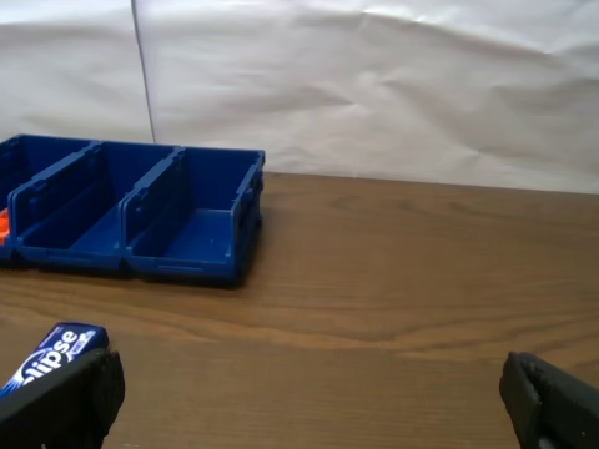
the tray @ [94, 205] vs the surface at [216, 309] closest: surface at [216, 309]
the surface at [212, 54]/the surface at [511, 337] closer to camera: surface at [511, 337]
camera-to-blue bar @ [50, 356] distance (metres): 0.278
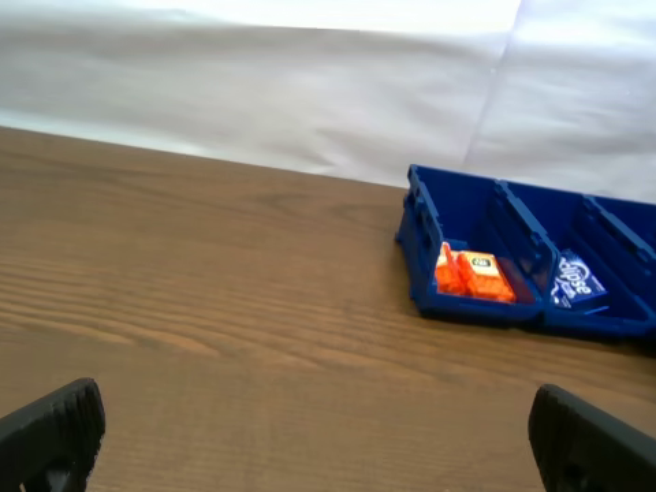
the white backdrop @ [222, 82] vs the distant tray @ [418, 234] closest: distant tray
the surface at [440, 365]/the surface at [82, 94] closer to camera: surface at [440, 365]
camera-to-surface at [377, 420] distance (metres): 0.295
